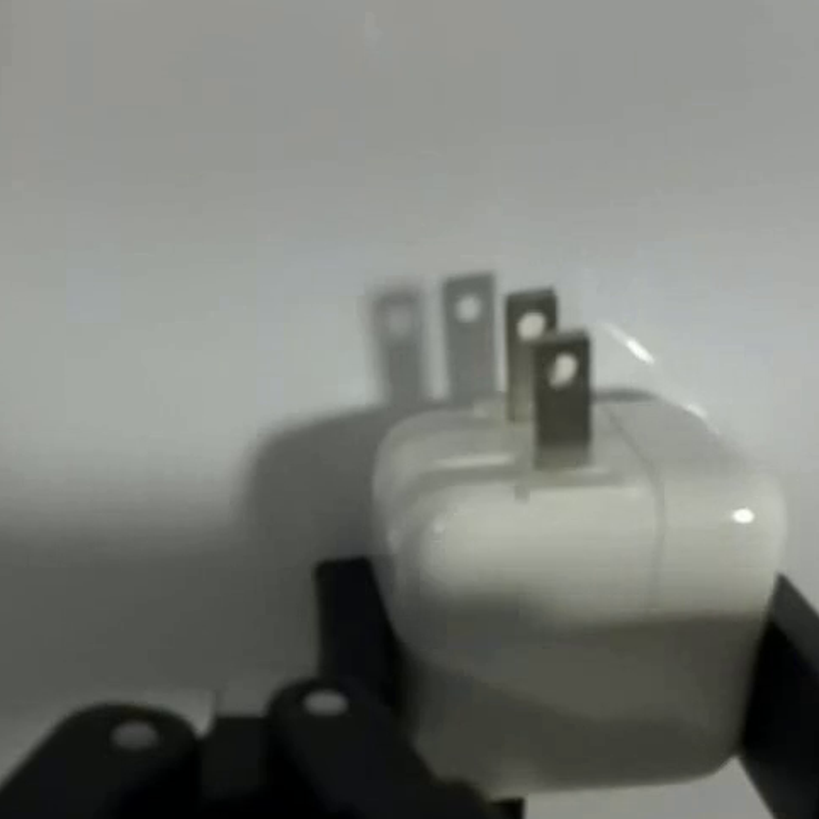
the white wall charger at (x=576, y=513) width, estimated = 47 millimeters.
